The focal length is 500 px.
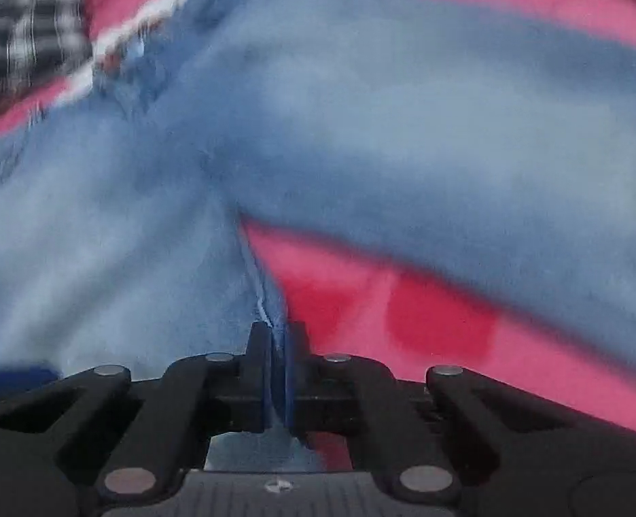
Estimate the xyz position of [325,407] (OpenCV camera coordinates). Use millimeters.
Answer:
(2, 29, 96)

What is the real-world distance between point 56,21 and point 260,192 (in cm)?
46.5

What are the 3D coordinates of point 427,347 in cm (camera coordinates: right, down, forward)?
(4.0, 3.3, 18.2)

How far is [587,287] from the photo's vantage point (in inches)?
6.58

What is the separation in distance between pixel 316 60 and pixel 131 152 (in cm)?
12.5

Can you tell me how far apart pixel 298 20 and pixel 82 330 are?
232 millimetres

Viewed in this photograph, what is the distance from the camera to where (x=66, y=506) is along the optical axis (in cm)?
5.1

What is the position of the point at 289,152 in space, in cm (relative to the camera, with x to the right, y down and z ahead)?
(-1.4, -5.5, 26.0)

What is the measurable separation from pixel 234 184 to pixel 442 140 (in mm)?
106

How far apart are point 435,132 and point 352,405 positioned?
17.5 centimetres

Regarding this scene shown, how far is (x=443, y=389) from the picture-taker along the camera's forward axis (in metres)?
0.090

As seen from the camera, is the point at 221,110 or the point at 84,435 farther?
the point at 221,110

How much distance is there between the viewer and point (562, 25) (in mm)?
244

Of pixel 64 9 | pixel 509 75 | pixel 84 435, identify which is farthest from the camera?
pixel 64 9

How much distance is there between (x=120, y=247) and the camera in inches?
9.38

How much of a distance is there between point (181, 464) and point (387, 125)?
21.4cm

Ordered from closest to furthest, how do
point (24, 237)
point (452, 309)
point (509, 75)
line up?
point (452, 309)
point (509, 75)
point (24, 237)

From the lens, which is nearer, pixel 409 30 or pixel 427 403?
pixel 427 403

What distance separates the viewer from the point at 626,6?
0.800 feet

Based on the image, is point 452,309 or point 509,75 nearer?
point 452,309

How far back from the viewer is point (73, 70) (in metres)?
0.483

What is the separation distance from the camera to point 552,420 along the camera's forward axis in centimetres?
7.6

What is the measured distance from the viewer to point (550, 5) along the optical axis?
0.886 feet
